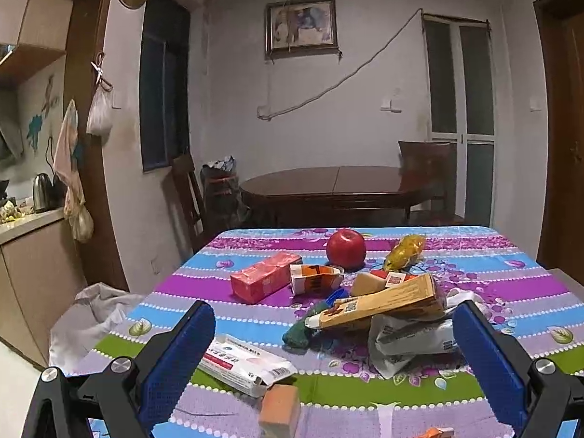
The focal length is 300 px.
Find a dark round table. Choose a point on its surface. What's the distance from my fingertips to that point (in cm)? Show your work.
Where the fingertips would meet: pixel (332, 295), depth ≈ 13.1 cm
Dark round table: pixel (334, 188), depth ≈ 140.4 cm
Forward = object depth - fingertip depth = 140.4 - 13.1 = 127.3 cm
Right of the fingertips ≈ 0.5 cm
Down from the fingertips ≈ -17.4 cm
Total distance = sqrt(forward^2 + right^2 + down^2) = sqrt(127.3^2 + 0.5^2 + (-17.4)^2) = 128.5 cm
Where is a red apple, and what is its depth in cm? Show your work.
Pixel: (346, 247)
Edge pixels: (346, 228), (346, 271)
Apparent size = 271 - 228 = 43 px
Real size ≈ 8.4 cm
Distance from the camera = focal length * real size / apparent size = 300 * 8.4 / 43 = 58.6 cm
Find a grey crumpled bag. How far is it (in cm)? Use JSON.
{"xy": [406, 340], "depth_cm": 31.3}
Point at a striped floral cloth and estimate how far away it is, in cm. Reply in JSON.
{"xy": [430, 391], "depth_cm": 27.0}
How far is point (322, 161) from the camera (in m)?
2.366
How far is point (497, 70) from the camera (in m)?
2.071
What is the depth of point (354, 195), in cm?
126.2
